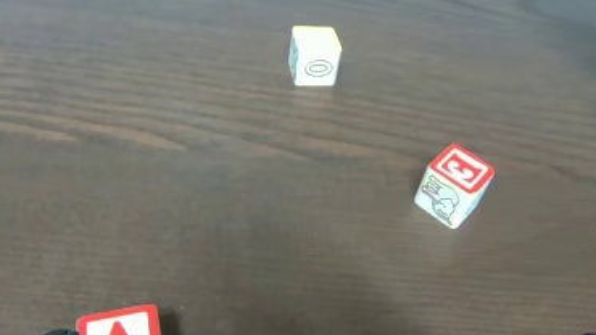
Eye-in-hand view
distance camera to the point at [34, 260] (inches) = 10.0
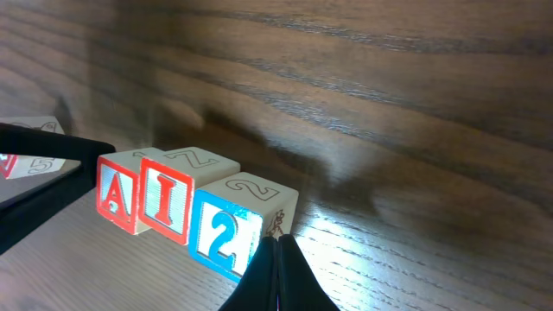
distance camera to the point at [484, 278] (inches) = 3.5
